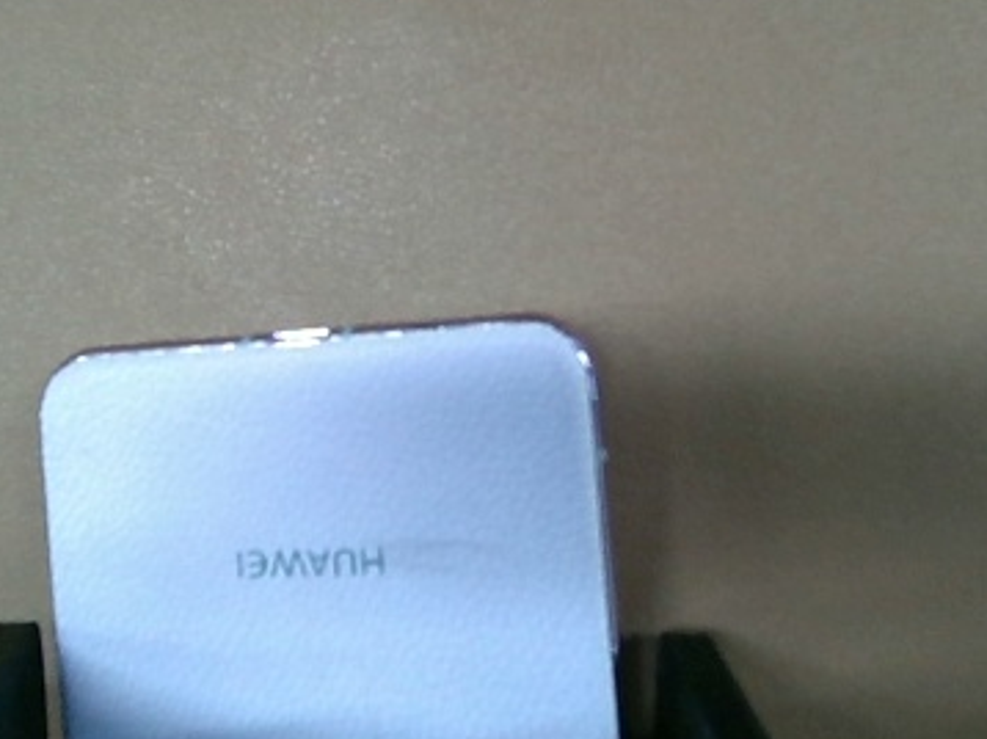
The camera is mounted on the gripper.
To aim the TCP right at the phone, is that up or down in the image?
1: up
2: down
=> 1: up
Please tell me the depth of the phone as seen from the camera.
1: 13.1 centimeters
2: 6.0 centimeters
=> 1: 13.1 centimeters
